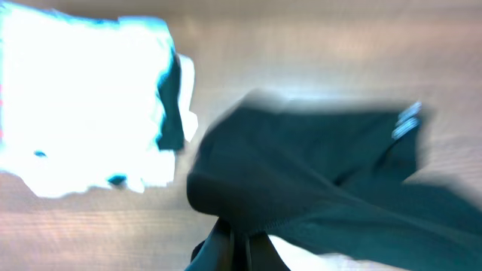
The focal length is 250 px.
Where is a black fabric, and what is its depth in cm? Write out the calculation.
Position in the image: (298, 175)
Endpoints: (187, 184), (447, 189)
Apparent size = √((447 - 187)² + (189 - 184)²) = 260 px
Actual size ≈ 46.9 cm
Distance = focal length · actual size / apparent size = 250 · 46.9 / 260 = 45.1 cm
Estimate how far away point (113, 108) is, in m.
0.33
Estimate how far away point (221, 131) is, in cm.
45.3
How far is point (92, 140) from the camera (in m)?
0.33
